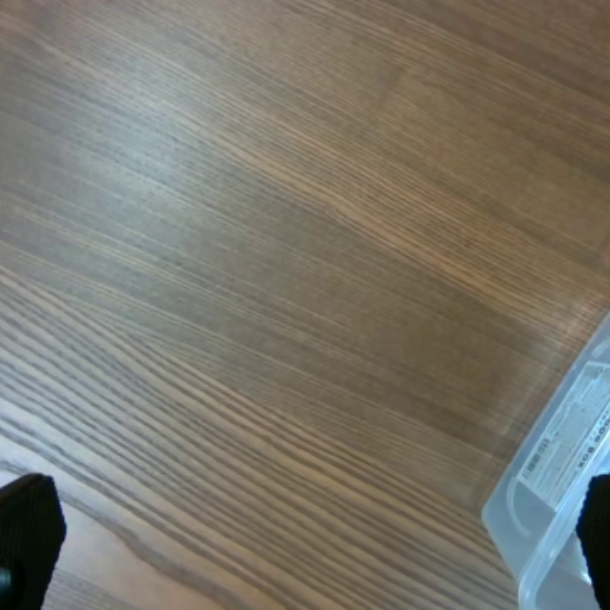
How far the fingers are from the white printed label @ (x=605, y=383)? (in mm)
241 mm

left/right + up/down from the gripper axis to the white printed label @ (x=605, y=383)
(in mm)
right 146 mm and down 90 mm

